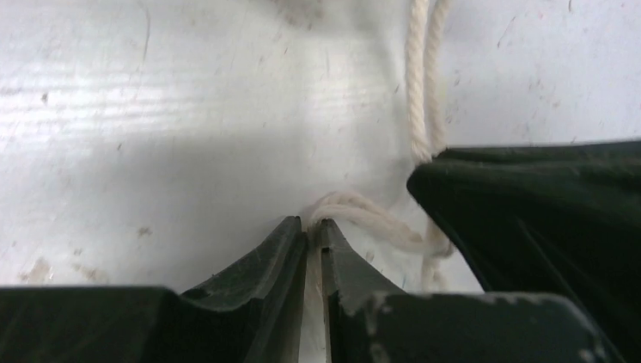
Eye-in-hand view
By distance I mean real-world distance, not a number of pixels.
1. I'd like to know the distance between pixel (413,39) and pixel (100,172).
roughly 0.141 m
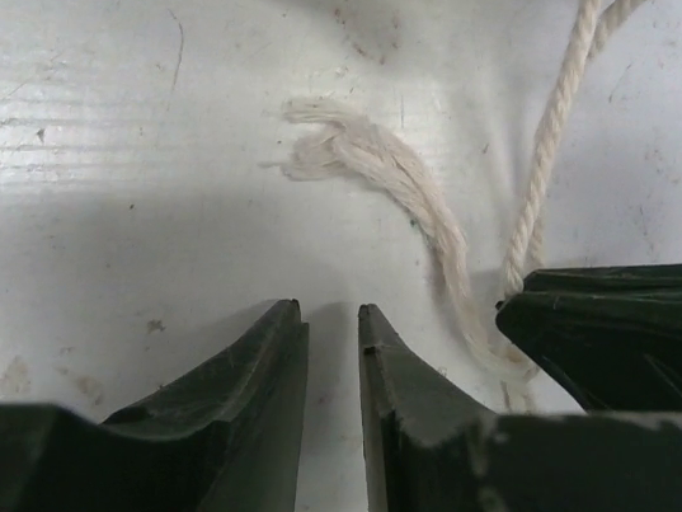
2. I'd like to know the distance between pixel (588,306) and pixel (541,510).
roughly 0.114 m
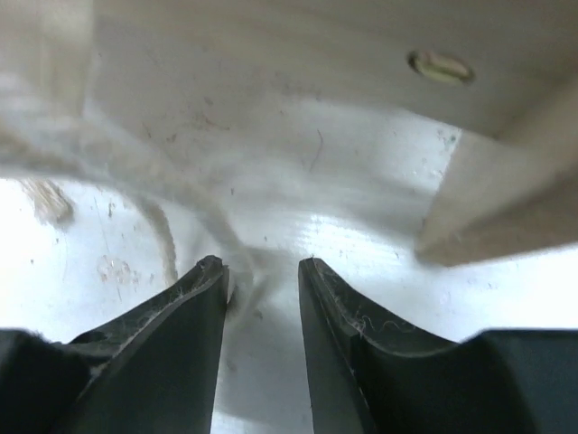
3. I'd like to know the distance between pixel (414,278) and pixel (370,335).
roughly 0.078 m
